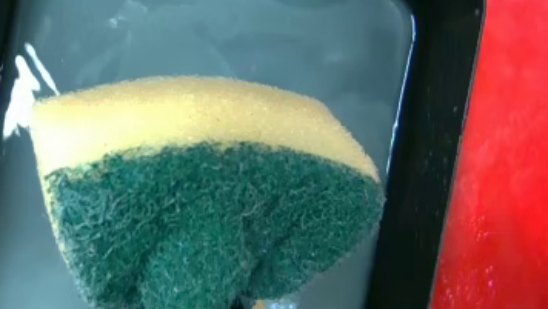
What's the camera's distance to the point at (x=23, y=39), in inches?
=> 7.8 in.
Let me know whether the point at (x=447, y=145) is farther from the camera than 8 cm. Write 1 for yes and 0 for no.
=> 1
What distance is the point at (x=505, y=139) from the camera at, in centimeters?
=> 23.4 cm.
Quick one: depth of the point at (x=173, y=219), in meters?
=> 0.071 m.
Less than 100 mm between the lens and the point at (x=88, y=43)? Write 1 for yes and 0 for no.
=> 0
